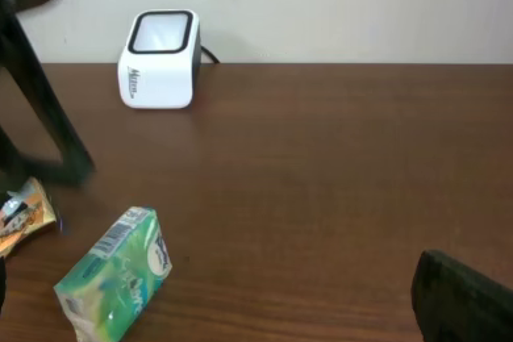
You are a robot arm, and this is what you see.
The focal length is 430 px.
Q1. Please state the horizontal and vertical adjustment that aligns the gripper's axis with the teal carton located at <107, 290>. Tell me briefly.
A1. It's 5.8 cm to the left and 12.3 cm down.

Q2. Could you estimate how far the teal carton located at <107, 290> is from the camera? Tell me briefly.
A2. Somewhere near 24.4 cm.

